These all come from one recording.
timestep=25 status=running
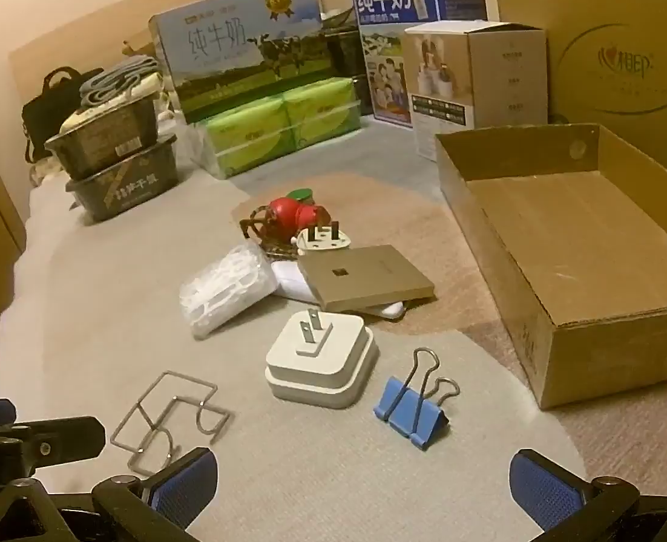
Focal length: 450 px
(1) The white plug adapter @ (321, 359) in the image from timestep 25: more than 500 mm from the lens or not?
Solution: No.
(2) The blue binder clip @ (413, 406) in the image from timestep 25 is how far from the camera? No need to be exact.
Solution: 250 mm.
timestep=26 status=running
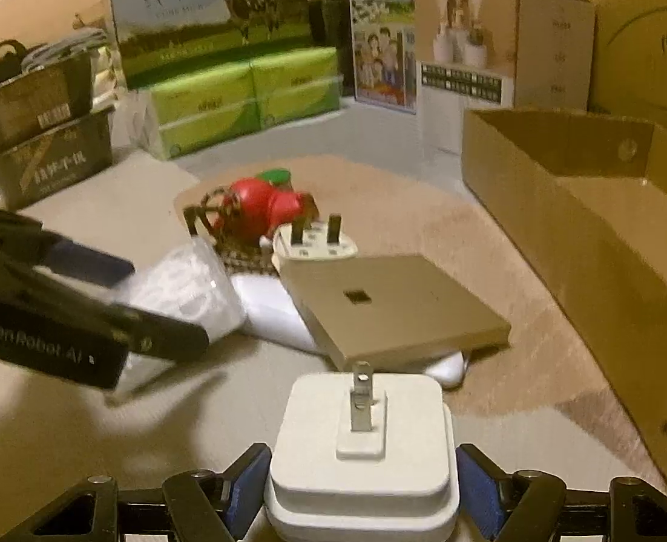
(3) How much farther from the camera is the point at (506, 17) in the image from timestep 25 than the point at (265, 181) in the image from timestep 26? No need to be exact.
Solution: 203 mm.
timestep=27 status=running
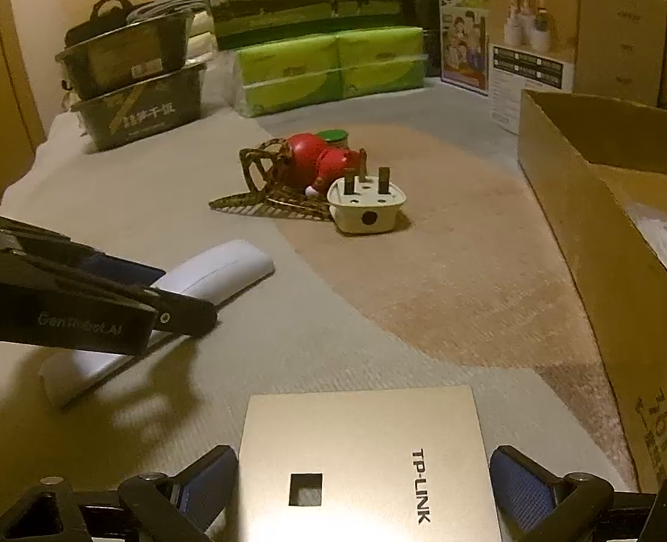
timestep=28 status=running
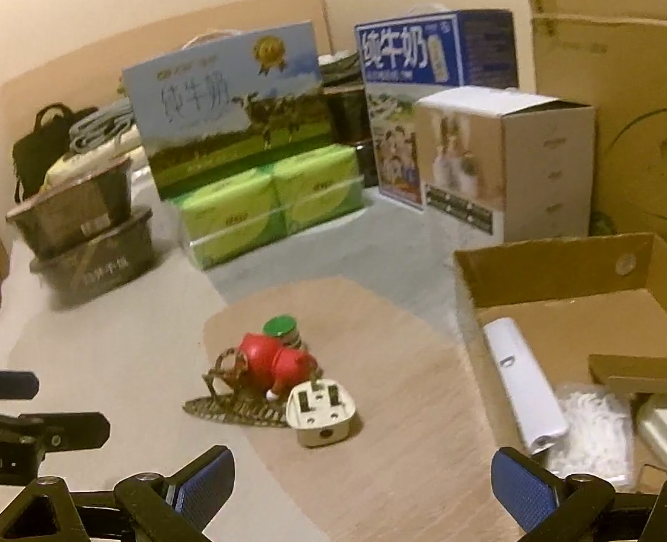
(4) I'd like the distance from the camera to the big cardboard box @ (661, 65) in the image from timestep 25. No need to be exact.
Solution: 353 mm.
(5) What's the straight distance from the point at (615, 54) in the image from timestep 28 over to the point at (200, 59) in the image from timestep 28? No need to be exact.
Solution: 495 mm.
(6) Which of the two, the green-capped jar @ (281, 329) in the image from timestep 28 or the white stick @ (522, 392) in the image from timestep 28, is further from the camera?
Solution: The green-capped jar.
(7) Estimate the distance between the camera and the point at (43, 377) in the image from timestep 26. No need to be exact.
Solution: 224 mm.
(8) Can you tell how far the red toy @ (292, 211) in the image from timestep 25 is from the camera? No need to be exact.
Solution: 460 mm.
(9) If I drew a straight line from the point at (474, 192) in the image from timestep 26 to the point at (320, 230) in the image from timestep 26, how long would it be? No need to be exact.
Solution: 149 mm.
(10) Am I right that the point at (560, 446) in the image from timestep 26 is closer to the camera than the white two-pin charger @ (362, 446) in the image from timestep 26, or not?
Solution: No.
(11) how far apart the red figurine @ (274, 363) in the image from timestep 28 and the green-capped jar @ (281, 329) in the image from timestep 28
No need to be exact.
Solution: 42 mm.
